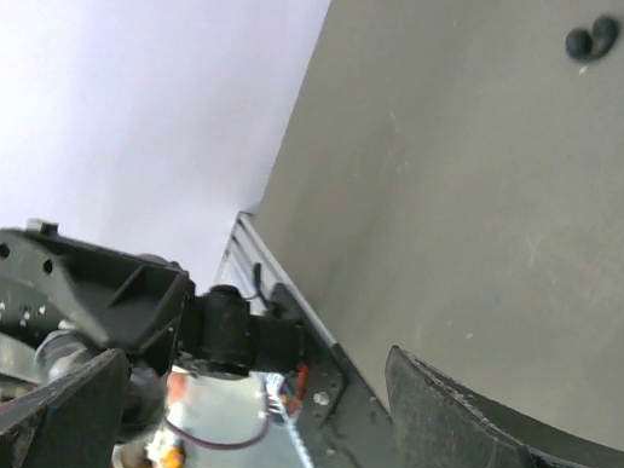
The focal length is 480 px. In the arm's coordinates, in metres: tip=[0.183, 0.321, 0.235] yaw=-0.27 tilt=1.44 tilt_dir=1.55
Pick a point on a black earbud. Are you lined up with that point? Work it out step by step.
Black earbud: pixel (585, 47)
Where the gripper would land if it went straight down: (622, 415)
Offset right in the image ~ 0.050 m, ignoring height (the point only appears left of the landing spot because of the viewpoint)
Offset up in the image ~ 0.211 m
Image right, in the arm's axes = (cos(yaw), sin(yaw)) = (cos(-0.27), sin(-0.27)) = (0.964, -0.267)
Image up, in the arm's axes = (-sin(yaw), cos(yaw)) = (0.267, 0.964)
Move = offset right * image right + offset up * image up = 0.050 * (0.964, -0.267) + 0.211 * (0.267, 0.964) = (0.105, 0.190) m
Goal = tip + move = (0.183, 0.321) + (0.105, 0.190) = (0.288, 0.511) m
Distance to move = sqrt(0.105**2 + 0.190**2) = 0.217 m
Lined up (within 0.02 m)? 0.217 >= 0.02, so no
